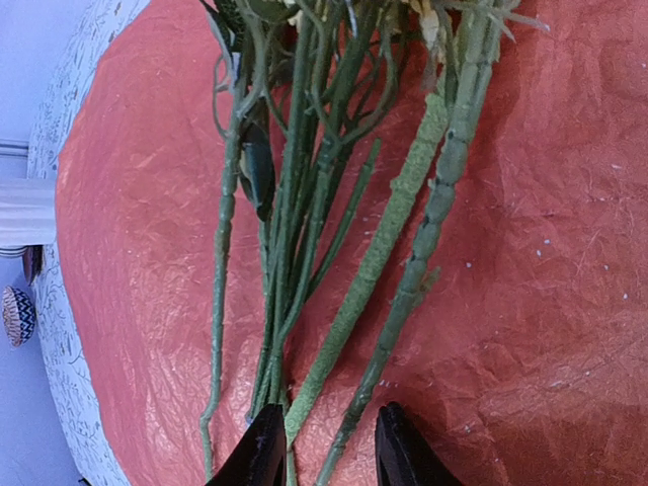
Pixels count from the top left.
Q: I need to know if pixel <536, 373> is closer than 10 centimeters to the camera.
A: yes
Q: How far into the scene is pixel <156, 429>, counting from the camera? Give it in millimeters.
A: 180 millimeters or so.
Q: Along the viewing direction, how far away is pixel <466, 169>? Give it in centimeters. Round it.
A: Around 9 centimeters.
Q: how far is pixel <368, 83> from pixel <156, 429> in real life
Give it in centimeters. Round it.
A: About 22 centimeters, straight-line.
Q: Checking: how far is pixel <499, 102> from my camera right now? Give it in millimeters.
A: I'd say 79 millimeters.
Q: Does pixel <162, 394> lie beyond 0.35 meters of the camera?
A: no
